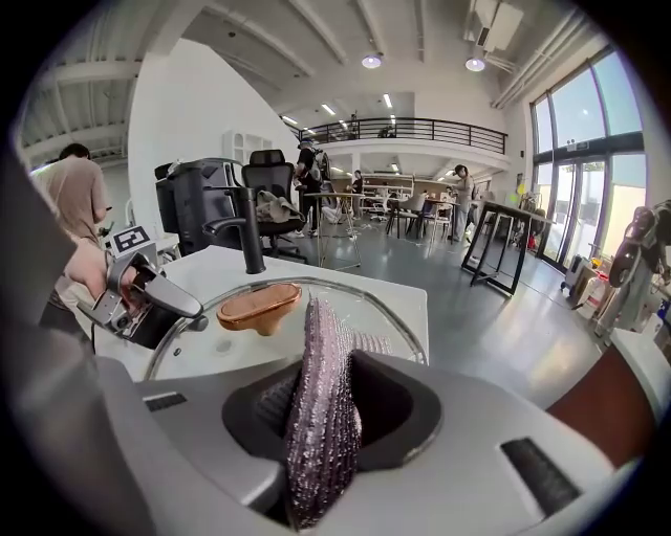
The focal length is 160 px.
> Distance of the spot at pixel (346, 169) from the lens?
A: 454.1 cm
B: 734.8 cm
C: 280.6 cm
D: 1189.2 cm
A
> Distance of the spot at pixel (394, 319) from the lens?
A: 10.9 cm
B: 19.2 cm
C: 6.2 cm
B
> Distance of the spot at pixel (327, 245) from the lens?
A: 50.6 cm
B: 102.8 cm
C: 24.9 cm
D: 208.6 cm
D
> Distance of the purple scourer seen at (318, 366) from the lens?
A: 43.8 cm
B: 25.2 cm
C: 14.5 cm
D: 8.3 cm
D
> Distance of the spot at pixel (260, 259) from the lens?
A: 32.1 cm
B: 17.4 cm
C: 9.5 cm
D: 59.0 cm
A
> Distance of the spot at pixel (366, 155) from the lens?
A: 428.5 cm
B: 688.0 cm
A
> Is the spot at pixel (194, 236) farther from the camera than the spot at pixel (297, 328), or is it the other way around?
A: the spot at pixel (194, 236)
B: the spot at pixel (297, 328)
A
> How far is the spot at pixel (327, 245) from the purple scourer seen at (318, 366)?
A: 204.8 cm
B: 931.8 cm
C: 436.9 cm
D: 1987.4 cm
A
